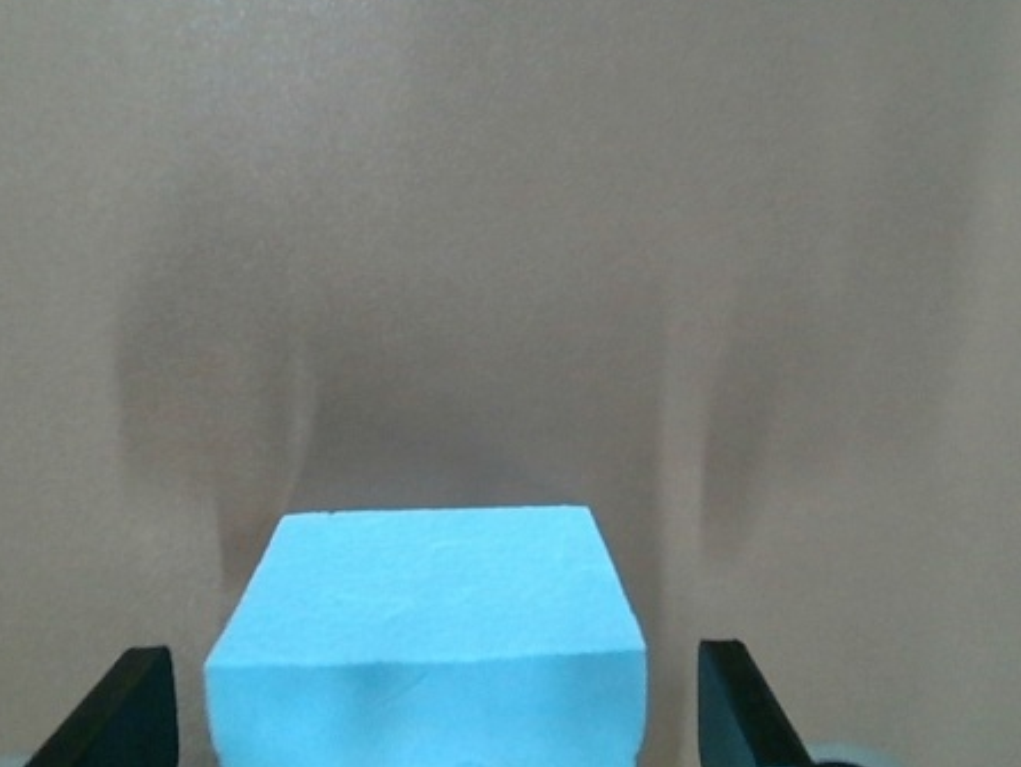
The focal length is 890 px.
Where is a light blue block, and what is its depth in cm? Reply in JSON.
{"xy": [426, 676], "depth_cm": 11.3}
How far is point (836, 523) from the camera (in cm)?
18.0
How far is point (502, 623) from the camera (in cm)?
12.4
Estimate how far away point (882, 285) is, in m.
0.173
